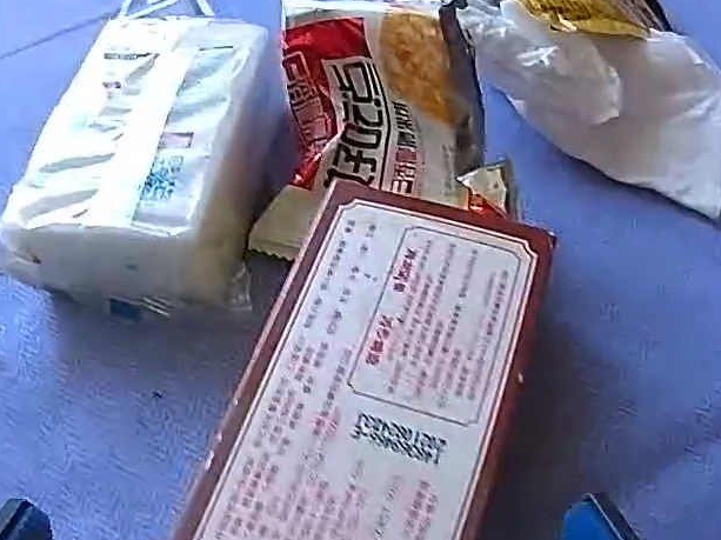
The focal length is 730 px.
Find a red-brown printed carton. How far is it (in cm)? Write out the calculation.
Pixel: (371, 446)
Edge pixels: (234, 400), (489, 500)
Size in the image = √((489 − 234)² + (500 − 400)²) = 274 px
Physical size ≈ 5.6 cm
Depth = focal length × physical size / size in the image = 730 × 5.6 / 274 = 14.9 cm
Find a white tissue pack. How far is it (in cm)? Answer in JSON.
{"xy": [135, 164], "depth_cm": 18.8}
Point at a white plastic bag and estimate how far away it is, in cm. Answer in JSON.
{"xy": [629, 105], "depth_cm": 21.4}
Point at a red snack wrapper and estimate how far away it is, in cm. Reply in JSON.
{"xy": [382, 105], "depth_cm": 19.6}
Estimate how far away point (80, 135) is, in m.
0.197
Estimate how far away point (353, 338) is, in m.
0.157
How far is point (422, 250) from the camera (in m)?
0.166
